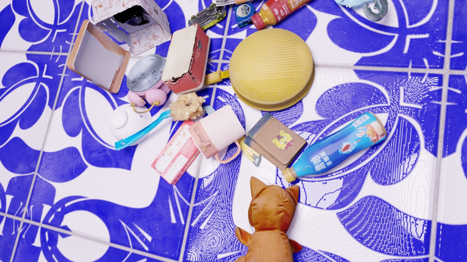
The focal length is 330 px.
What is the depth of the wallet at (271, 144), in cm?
74.5
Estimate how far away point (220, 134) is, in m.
0.710
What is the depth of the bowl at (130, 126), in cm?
86.3
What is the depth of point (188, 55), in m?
0.772
